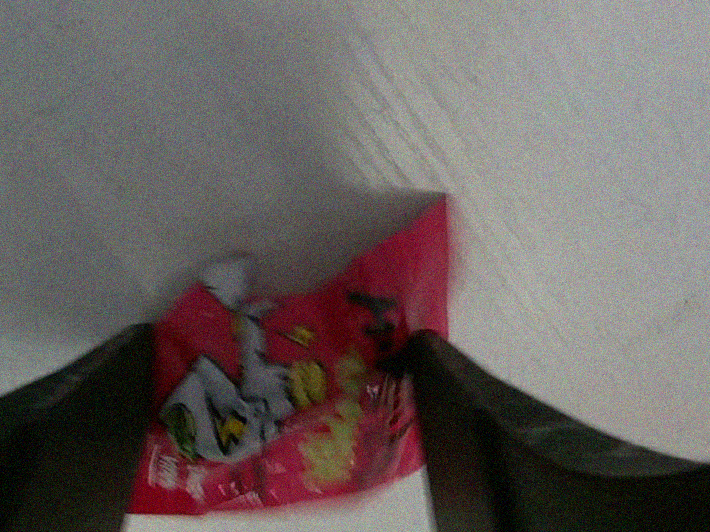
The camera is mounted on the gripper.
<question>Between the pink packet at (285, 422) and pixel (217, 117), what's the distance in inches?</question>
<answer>2.6 inches</answer>
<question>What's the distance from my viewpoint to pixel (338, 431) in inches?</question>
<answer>5.3 inches</answer>
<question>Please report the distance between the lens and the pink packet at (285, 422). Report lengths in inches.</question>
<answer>5.2 inches</answer>
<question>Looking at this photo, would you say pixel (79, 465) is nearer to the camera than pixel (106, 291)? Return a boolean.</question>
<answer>true</answer>
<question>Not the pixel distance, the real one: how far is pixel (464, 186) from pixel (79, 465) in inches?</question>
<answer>4.1 inches</answer>
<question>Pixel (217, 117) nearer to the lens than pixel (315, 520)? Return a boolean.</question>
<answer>true</answer>
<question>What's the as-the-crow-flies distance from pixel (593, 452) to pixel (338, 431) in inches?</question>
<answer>2.8 inches</answer>
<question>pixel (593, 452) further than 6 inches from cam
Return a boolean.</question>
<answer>false</answer>
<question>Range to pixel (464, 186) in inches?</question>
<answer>5.8 inches</answer>
